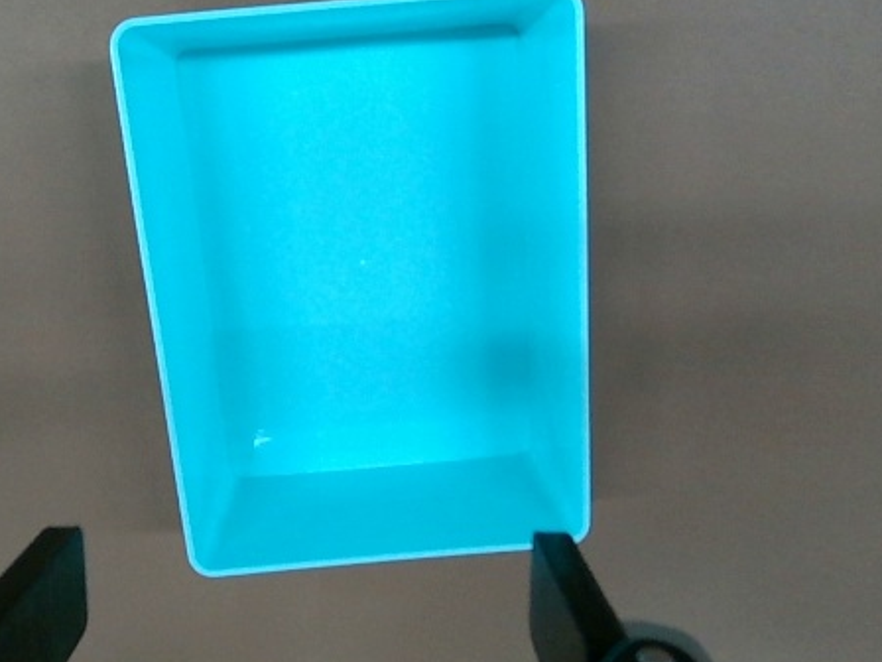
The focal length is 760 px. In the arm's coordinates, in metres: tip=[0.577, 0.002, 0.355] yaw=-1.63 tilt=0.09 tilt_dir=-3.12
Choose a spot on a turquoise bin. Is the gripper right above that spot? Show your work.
Turquoise bin: pixel (577, 229)
Spot straight below the gripper: (338, 270)
Offset right in the image ≈ 0.117 m
Offset up in the image ≈ 0.035 m
Image right, in the arm's axes = (cos(yaw), sin(yaw)) = (cos(-1.63), sin(-1.63)) = (-0.059, -0.998)
Image up, in the arm's axes = (-sin(yaw), cos(yaw)) = (0.998, -0.059)
Move = offset right * image right + offset up * image up = 0.117 * (-0.059, -0.998) + 0.035 * (0.998, -0.059) = (0.028, -0.119) m
Target = tip + move = (0.577, 0.002) + (0.028, -0.119) = (0.605, -0.117) m
Length of the move = sqrt(0.028^2 + (-0.119)^2) = 0.122 m
Lined up (within 0.02 m)? 0.122 >= 0.02, so no
